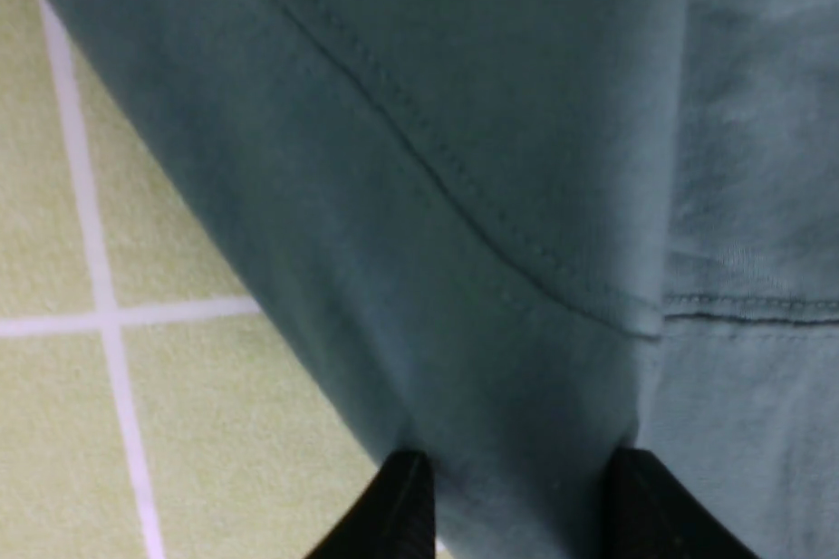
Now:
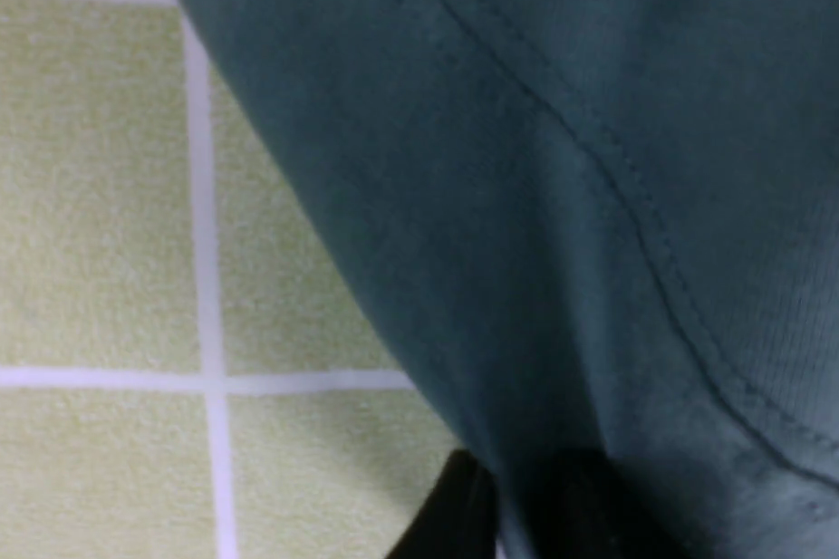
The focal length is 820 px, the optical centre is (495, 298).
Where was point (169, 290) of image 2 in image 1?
[57, 237]
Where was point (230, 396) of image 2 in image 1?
[124, 327]
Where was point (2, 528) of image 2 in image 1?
out of view
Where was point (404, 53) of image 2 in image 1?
[238, 5]
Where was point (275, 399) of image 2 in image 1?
[166, 327]
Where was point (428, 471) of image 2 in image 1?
[315, 382]
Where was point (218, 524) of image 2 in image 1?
[129, 451]
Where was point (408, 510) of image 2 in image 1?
[302, 420]
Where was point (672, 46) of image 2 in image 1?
out of view
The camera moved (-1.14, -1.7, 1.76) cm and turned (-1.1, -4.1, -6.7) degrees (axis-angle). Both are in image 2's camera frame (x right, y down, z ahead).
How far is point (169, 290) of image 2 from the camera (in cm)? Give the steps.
In image 1: (57, 237)
Lens distortion: small
Corrected for the turn = (57, 237) rotated by (1.1, 4.1, 6.7) degrees = (139, 178)
Shift in y = 178 - 290 = -112 px
Pixels from centre = 178 - 298 = -120 px
Depth = (focal length × move down - pixels from centre × move ahead) / shift = (820 × (-1.7) - (-120) × 1.76) / (-112) = (-1394 - (-211.2)) / (-112) = -1182.8 / (-112) = 10.6 cm
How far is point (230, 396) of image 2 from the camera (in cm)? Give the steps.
In image 1: (124, 327)
Lens distortion: small
Corrected for the turn = (124, 327) rotated by (1.1, 4.1, 6.7) degrees = (193, 272)
Shift in y = 272 - 396 = -124 px
Pixels from centre = 272 - 298 = -26 px
Depth = (focal length × move down - pixels from centre × move ahead) / shift = (820 × (-1.7) - (-26) × 1.76) / (-124) = (-1394 - (-45.76)) / (-124) = -1348.24 / (-124) = 10.9 cm
